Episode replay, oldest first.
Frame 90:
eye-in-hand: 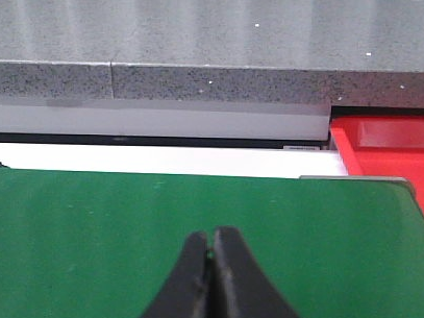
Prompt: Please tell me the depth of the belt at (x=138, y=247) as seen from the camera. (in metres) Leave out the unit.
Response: 0.296

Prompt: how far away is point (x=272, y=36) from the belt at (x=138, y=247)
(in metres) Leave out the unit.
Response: 0.360

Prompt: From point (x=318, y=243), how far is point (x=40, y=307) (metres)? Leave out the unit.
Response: 0.154

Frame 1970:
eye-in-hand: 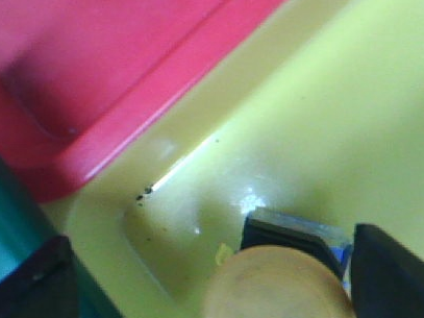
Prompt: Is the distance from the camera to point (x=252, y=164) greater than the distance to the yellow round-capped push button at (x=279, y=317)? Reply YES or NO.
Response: YES

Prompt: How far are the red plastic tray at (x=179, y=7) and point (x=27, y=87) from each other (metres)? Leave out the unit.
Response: 0.073

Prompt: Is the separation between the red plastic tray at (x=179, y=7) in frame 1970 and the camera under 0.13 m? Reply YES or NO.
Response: NO

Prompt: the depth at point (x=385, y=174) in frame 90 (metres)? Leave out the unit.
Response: 0.502

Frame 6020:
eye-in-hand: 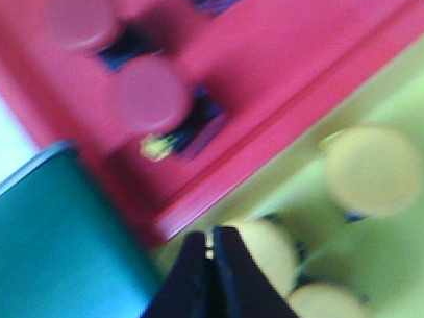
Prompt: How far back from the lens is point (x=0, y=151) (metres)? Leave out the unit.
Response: 0.324

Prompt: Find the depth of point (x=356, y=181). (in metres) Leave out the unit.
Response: 0.206

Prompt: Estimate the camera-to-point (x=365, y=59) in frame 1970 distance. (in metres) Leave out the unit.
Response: 0.195

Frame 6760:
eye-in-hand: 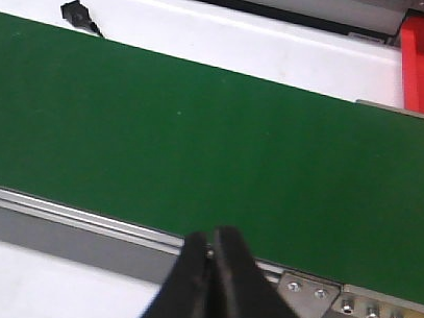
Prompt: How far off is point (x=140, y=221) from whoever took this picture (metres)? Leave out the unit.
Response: 0.302

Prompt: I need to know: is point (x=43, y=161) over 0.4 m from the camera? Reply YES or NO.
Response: NO

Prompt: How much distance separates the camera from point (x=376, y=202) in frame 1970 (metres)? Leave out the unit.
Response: 0.194

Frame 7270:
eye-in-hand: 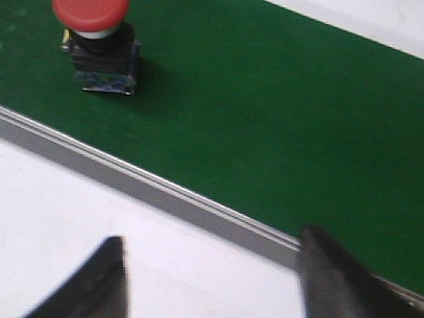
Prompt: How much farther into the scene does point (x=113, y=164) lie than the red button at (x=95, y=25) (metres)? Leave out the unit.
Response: 0.071

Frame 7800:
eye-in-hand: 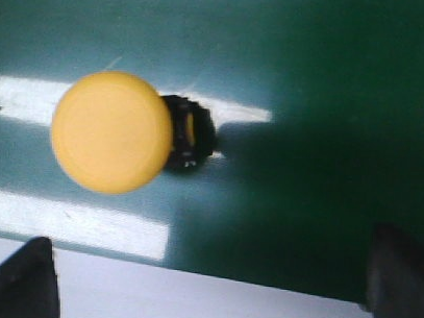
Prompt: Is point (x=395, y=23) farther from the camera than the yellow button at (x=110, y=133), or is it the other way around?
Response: point (x=395, y=23)

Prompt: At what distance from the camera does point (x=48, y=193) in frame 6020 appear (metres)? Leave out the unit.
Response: 0.236

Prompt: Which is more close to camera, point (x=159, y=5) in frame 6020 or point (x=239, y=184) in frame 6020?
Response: point (x=239, y=184) in frame 6020

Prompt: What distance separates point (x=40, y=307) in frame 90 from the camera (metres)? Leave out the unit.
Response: 0.257

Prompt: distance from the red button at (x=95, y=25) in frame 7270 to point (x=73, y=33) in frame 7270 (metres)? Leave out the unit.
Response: 0.021

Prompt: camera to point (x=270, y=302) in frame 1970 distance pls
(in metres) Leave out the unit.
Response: 0.114

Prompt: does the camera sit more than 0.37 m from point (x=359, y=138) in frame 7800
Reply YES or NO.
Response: NO

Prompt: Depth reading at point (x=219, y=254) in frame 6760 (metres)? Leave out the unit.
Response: 0.099

